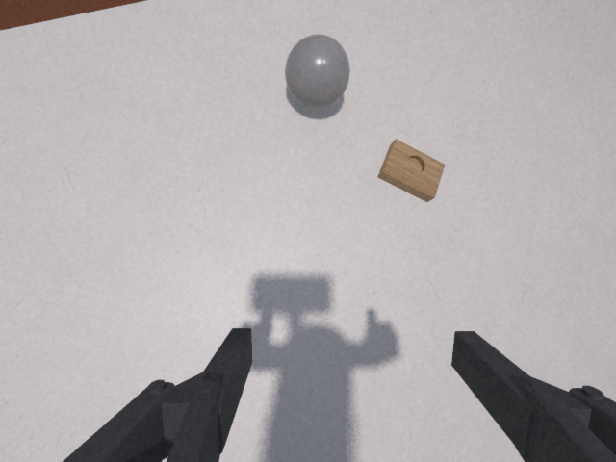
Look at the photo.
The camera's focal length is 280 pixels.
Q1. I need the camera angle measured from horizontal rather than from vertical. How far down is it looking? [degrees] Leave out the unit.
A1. 72

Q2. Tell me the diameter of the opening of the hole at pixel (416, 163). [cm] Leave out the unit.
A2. 2.3

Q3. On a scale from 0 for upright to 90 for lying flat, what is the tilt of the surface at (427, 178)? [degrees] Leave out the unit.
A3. 90

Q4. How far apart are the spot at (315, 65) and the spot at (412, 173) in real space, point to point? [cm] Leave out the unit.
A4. 15.8

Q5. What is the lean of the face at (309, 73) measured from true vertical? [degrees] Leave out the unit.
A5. 40

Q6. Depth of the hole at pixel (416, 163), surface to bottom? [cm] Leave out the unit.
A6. 0.7

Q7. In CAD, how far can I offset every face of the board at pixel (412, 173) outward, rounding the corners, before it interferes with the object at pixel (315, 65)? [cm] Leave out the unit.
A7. 8.1

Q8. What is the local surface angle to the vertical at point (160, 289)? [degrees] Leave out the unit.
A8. 90

